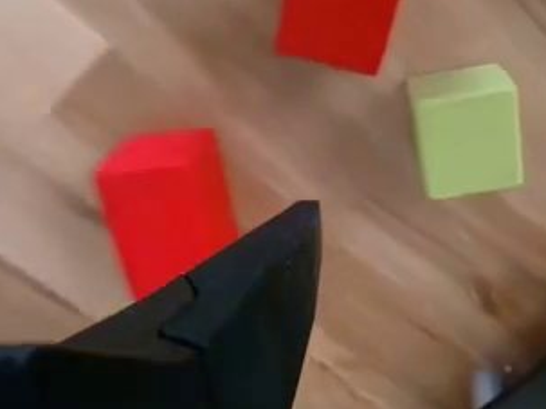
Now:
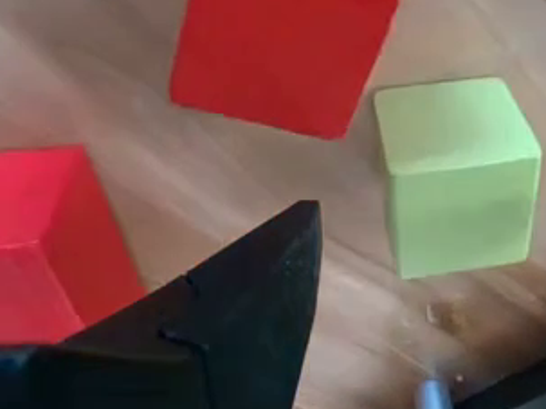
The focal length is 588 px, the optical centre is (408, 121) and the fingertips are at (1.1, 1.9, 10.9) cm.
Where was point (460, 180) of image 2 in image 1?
[462, 108]
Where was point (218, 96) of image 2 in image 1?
[303, 43]
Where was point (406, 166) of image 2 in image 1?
[423, 101]
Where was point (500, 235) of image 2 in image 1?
[499, 157]
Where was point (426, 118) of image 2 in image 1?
[441, 83]
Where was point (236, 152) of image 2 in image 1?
[311, 132]
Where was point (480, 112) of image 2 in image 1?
[478, 76]
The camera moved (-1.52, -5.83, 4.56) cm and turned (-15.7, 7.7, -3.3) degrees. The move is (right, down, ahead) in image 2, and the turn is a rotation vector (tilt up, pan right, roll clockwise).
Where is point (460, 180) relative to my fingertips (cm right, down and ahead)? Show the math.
Same point in image 1: (462, 108)
Lens distortion: small
With the camera's turn undone = (462, 108) rotated by (15.7, -7.7, 3.3) degrees = (388, -57)
Disparity in y = -57 - 180 = -237 px
Pixels from centre = -57 - 121 = -178 px
Depth = (focal length * move down - pixels from centre * move ahead) / disparity = (588 * (-5.83) - (-178) * 4.56) / (-237) = (-3428.04 - (-811.68)) / (-237) = -2616.36 / (-237) = 11.0 cm
Right of the camera = (x - centre x) * depth / focal length = (460 - 408) * 11.0 / 588 = 1.0 cm
Down from the camera = (y - centre y) * depth / focal length = (180 - 121) * 11.0 / 588 = 1.1 cm
From the fingertips = (right, down, depth) - fingertips = (1.0, 1.1, 11.0) - (1.1, 1.9, 10.9) = (-0.1, -0.8, 0.1) cm
Between the fingers? yes
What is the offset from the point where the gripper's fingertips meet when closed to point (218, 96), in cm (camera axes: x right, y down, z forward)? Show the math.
Same point in image 1: (303, 43)
Lens distortion: small
With the camera's turn undone = (303, 43) rotated by (15.7, -7.7, 3.3) degrees = (216, -147)
Disparity in y = -147 - 96 = -243 px
Pixels from centre = -147 - 121 = -268 px
Depth = (focal length * move down - pixels from centre * move ahead) / disparity = (588 * (-5.83) - (-268) * 4.56) / (-243) = (-3428.04 - (-1222.08)) / (-243) = -2205.96 / (-243) = 9.1 cm
Right of the camera = (x - centre x) * depth / focal length = (218 - 408) * 9.1 / 588 = -2.9 cm
Down from the camera = (y - centre y) * depth / focal length = (96 - 121) * 9.1 / 588 = -0.4 cm
From the fingertips = (right, down, depth) - fingertips = (-2.9, -0.4, 9.1) - (1.1, 1.9, 10.9) = (-4.0, -2.3, -1.8) cm
Between the fingers? no
